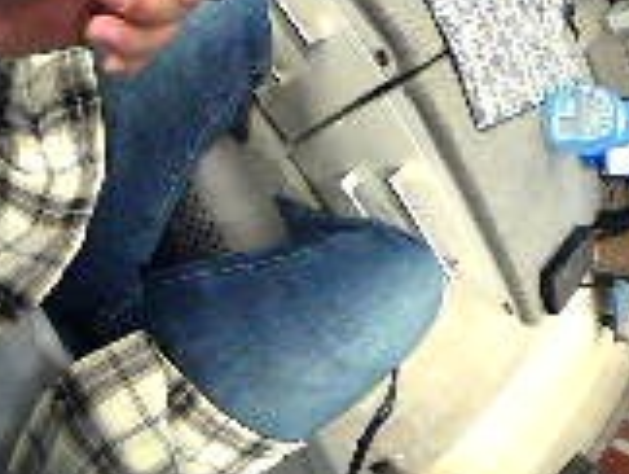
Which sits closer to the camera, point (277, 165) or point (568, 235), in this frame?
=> Point (568, 235).
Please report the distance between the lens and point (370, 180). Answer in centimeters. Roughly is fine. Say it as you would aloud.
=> Forty-seven centimetres.
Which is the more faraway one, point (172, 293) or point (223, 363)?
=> Point (172, 293).
